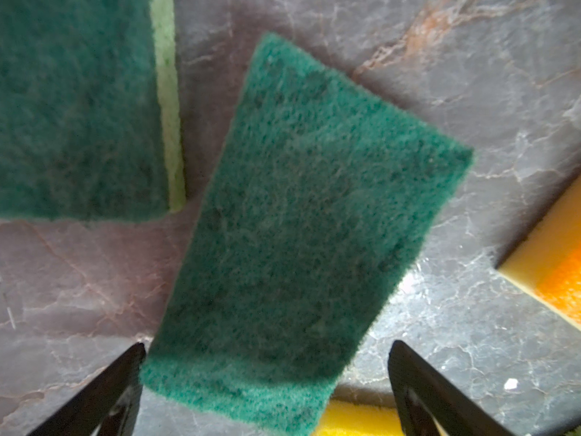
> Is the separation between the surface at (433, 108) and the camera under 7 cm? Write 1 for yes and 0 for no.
0
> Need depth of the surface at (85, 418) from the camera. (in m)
approximately 0.059 m
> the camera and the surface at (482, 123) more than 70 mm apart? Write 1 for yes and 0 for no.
1
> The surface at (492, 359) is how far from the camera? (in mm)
approximately 131 mm
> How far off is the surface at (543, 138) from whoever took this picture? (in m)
approximately 0.100 m
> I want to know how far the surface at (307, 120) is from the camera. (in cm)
approximately 6.7 cm
